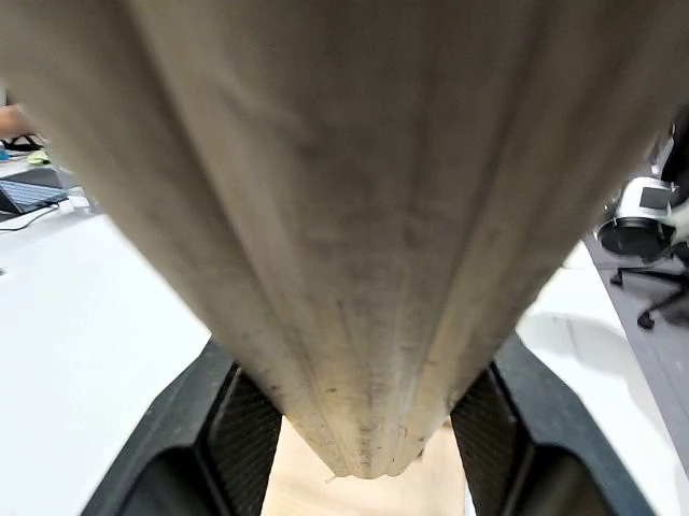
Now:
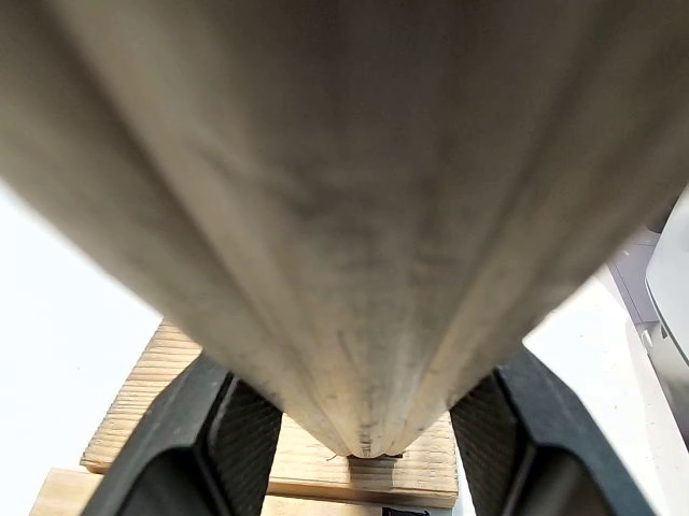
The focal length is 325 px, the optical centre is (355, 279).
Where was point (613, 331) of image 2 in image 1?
[653, 472]
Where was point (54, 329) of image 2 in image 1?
[103, 389]
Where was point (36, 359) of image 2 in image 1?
[81, 418]
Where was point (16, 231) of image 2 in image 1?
[91, 290]
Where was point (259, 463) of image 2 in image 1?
on the gripper
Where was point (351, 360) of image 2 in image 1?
moved
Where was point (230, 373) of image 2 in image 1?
on the gripper
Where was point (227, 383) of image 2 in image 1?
on the gripper
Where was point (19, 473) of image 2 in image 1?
out of view
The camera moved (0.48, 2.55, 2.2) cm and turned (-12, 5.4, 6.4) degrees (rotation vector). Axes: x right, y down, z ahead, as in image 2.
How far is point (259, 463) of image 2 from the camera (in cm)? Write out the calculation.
Match in image 1: it moves with the camera, so can't triangulate
Estimated depth ≈ 7.2 cm
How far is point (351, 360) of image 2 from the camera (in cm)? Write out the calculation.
Match in image 1: it moved, so can't triangulate
Estimated depth ≈ 5.6 cm
